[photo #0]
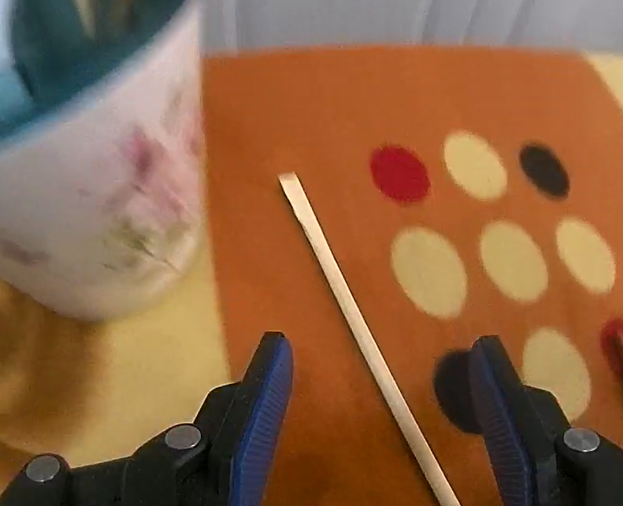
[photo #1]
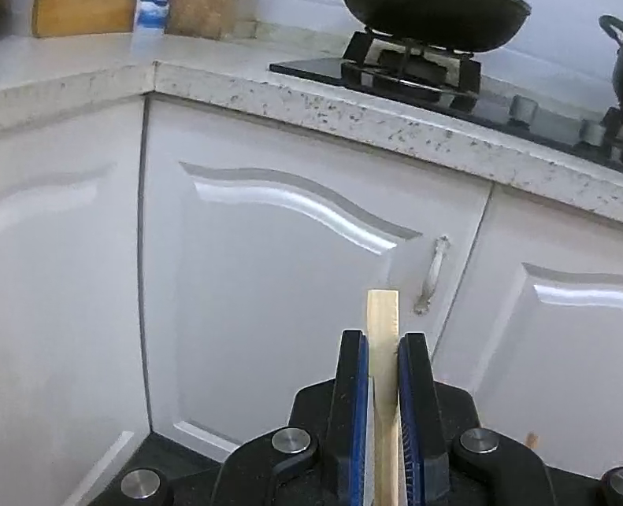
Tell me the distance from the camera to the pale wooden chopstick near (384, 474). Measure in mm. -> roughly 117 mm
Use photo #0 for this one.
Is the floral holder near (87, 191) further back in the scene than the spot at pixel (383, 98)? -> no
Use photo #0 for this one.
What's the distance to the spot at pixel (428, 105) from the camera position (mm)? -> roughly 251 mm
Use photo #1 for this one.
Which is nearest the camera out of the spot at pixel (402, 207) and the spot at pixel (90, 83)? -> the spot at pixel (90, 83)
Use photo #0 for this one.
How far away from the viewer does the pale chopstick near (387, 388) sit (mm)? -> roughly 174 mm
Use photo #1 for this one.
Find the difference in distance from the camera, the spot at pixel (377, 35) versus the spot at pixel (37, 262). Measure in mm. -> roughly 255 mm
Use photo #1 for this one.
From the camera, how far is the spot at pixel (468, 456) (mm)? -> roughly 77 mm
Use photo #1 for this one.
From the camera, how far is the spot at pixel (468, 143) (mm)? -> roughly 472 mm
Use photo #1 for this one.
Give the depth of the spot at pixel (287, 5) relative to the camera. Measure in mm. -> roughly 1036 mm
